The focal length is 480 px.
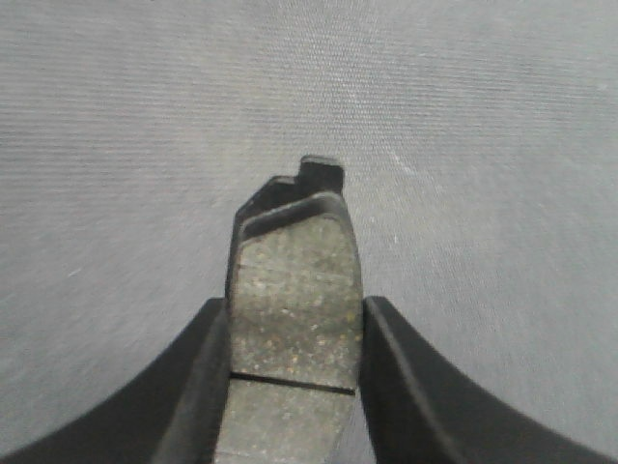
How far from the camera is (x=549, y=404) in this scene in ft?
0.856

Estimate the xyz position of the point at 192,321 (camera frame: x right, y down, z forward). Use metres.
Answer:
(-0.023, 0.025, 0.106)

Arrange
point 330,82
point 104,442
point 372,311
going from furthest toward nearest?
1. point 330,82
2. point 372,311
3. point 104,442

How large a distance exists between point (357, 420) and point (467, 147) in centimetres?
15.0

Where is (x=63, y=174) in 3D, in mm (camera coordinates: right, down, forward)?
(-92, -14, 189)

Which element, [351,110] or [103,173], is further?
[351,110]

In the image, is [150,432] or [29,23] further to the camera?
[29,23]

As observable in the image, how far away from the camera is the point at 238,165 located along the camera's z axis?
8.30 inches

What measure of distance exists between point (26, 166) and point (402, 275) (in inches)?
6.74

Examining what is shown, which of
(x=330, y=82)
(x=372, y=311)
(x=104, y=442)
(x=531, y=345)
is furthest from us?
(x=531, y=345)

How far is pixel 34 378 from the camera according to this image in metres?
0.181

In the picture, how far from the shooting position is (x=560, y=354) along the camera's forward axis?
0.265 meters

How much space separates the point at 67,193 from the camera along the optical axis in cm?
18.9

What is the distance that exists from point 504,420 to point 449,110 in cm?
20.5

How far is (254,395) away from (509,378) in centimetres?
18.9

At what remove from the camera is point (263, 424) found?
11.6 cm

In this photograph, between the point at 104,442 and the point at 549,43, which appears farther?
the point at 549,43

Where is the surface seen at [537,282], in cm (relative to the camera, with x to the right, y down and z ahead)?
(13.2, 3.9, 26.3)

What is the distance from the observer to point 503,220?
0.847 ft

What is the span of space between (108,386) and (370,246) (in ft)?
0.421

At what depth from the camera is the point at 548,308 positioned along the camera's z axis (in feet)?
0.867

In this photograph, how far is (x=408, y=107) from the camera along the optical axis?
243mm

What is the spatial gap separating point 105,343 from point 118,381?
1.6cm
